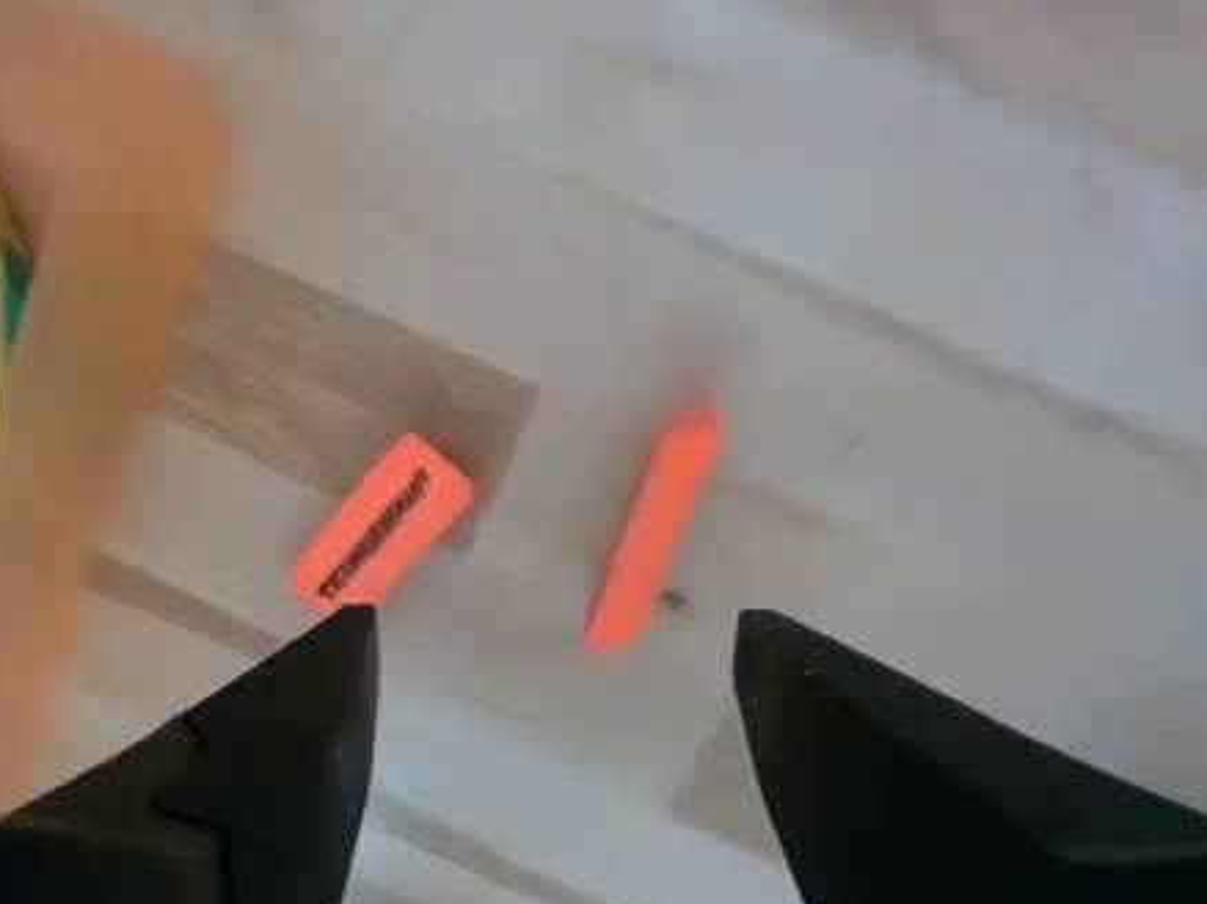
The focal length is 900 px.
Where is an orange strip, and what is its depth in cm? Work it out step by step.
Pixel: (684, 456)
Endpoints: (604, 652), (706, 405)
Size in pixels = √((706 - 604)² + (652 - 405)²) = 267 px
True size ≈ 6.3 cm
Depth = focal length × true size / size in pixels = 900 × 6.3 / 267 = 21.2 cm
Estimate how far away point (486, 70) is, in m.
0.184
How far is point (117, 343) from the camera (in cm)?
21.4
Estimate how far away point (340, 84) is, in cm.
19.0
